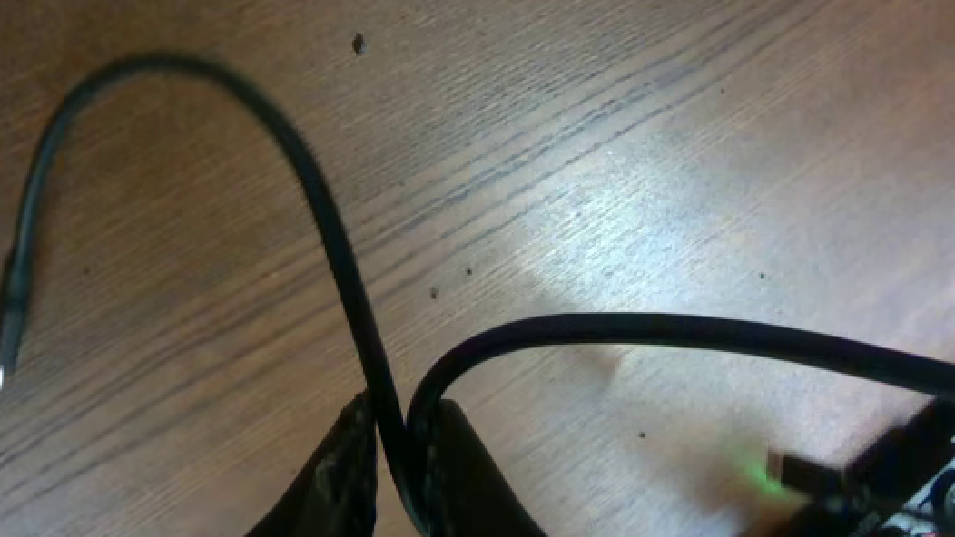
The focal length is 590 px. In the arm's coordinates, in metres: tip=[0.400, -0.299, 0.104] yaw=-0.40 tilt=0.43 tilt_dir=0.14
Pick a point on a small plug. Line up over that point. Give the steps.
Small plug: pixel (9, 316)
Spot straight below the gripper: (286, 245)
Gap right in the image ≈ -0.081 m
Gap up in the image ≈ -0.014 m
Image right, in the arm's axes = (cos(yaw), sin(yaw)) = (cos(-0.40), sin(-0.40)) = (0.921, -0.389)
Image up, in the arm's axes = (-sin(yaw), cos(yaw)) = (0.389, 0.921)
Move = gap right × image right + gap up × image up = -0.081 × (0.921, -0.389) + (-0.014) × (0.389, 0.921) = (-0.080, 0.019) m
New position = tip + move = (0.400, -0.299) + (-0.080, 0.019) = (0.320, -0.280) m
Distance to move = √((-0.080)² + 0.019²) = 0.082 m
Lined up already (within 0.02 m)? 0.082 ≥ 0.02, so no
